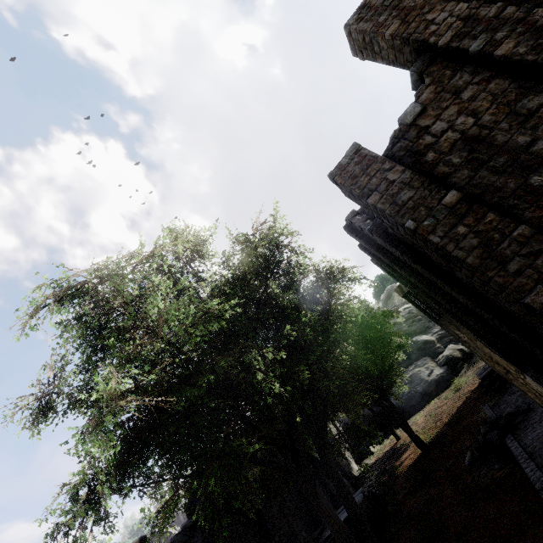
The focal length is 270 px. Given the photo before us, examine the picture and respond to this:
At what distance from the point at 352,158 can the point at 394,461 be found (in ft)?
69.0

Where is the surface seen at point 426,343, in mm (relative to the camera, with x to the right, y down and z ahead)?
(18303, 8475, 32094)

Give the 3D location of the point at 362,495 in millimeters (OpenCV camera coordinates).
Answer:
(4687, 11490, 13953)

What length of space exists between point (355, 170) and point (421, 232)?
2.86 metres

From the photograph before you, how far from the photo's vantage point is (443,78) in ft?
26.1

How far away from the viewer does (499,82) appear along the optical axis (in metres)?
7.14

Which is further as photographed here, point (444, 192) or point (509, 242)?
point (444, 192)

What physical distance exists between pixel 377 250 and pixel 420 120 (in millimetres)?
10269

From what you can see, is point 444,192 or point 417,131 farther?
point 417,131

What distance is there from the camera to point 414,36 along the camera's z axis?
8.46m

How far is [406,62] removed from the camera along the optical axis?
9.44 m

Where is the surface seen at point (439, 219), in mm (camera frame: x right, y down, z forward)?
(4265, -1328, 6910)

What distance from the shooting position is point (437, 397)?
25.9m

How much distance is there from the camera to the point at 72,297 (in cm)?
560

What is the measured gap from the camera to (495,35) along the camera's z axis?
7.16 meters

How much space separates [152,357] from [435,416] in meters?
23.7

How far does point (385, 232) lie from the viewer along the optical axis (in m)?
12.5

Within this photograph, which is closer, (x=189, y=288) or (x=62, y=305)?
(x=62, y=305)

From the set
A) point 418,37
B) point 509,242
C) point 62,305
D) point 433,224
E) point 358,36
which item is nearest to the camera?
point 62,305

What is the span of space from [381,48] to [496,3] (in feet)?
10.6

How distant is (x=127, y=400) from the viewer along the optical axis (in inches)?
150

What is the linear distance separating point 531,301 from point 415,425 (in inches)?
910

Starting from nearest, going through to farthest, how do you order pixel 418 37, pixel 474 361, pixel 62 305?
pixel 62 305 < pixel 418 37 < pixel 474 361
